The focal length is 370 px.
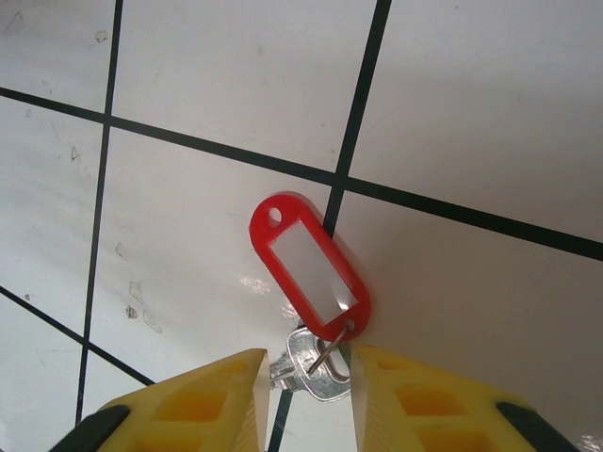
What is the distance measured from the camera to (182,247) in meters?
0.136

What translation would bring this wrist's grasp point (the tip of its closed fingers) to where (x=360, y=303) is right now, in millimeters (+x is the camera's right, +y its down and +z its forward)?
(15, -13, 15)

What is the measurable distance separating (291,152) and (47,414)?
19.0cm

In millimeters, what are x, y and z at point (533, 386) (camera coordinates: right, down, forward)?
(58, 39, 92)

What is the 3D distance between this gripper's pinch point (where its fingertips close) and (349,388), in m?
0.028

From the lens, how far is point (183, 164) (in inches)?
5.18

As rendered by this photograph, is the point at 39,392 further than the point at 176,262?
Yes

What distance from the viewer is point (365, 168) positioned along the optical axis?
0.104 meters

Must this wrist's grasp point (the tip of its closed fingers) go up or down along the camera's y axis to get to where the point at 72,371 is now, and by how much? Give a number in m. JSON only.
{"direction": "down", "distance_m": 0.033}

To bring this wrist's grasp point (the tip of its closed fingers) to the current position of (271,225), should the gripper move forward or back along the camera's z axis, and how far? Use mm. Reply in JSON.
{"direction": "forward", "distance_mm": 25}

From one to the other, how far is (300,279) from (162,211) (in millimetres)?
60

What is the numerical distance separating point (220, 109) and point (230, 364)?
8.1cm

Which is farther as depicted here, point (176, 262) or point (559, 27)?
point (176, 262)

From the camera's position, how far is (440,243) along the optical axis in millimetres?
98

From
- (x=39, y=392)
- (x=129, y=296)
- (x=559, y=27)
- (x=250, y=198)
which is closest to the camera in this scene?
(x=559, y=27)

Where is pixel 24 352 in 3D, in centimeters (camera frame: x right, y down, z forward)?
(-14.4, 6.4, 19.2)

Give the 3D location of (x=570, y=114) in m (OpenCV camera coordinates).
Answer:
(0.060, -0.026, 0.083)

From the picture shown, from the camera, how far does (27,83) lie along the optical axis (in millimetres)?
164

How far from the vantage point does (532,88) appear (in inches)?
3.35

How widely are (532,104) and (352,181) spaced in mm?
47

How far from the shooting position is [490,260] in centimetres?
9.3

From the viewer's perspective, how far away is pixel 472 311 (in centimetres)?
9.6

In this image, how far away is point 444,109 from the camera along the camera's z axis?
94 mm

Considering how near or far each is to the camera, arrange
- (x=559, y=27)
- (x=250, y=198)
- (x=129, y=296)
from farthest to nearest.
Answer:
(x=129, y=296) > (x=250, y=198) > (x=559, y=27)

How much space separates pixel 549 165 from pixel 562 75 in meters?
0.020
